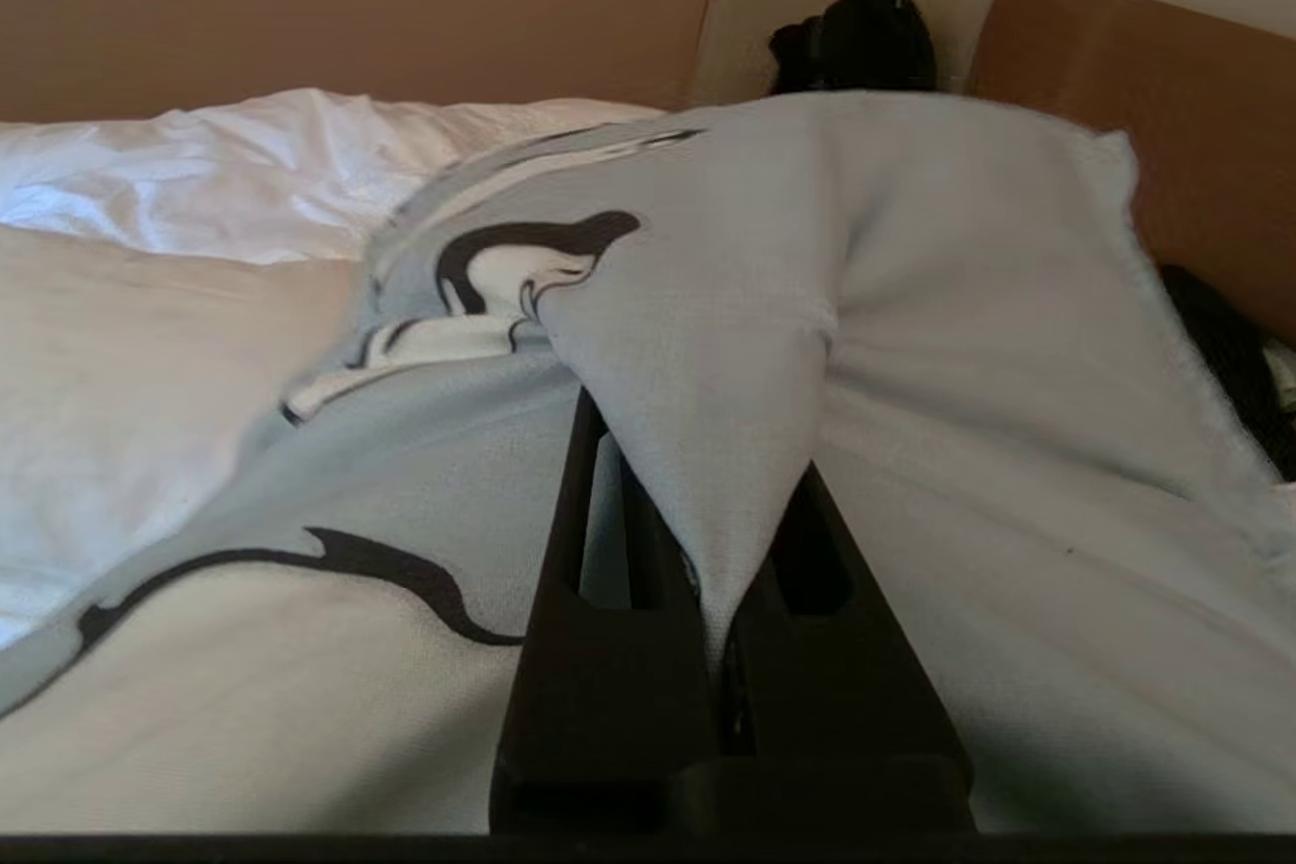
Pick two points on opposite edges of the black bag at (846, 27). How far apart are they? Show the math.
Physical size ≈ 28.7 cm
Edge pixels: (777, 29), (924, 26)
Apparent size = √((924 − 777)² + (29 − 26)²) = 147 px
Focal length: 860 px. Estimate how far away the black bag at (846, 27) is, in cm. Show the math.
Distance = focal length × physical size / apparent size = 860 × 28.7 / 147 = 167.9 cm
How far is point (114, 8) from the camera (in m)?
1.841
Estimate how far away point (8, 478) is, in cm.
71.3
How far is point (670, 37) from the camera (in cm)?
214.1
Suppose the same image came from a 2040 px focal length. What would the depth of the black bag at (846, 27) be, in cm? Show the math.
Distance = focal length × physical size / apparent size = 2040 × 28.7 / 147 = 398.3 cm
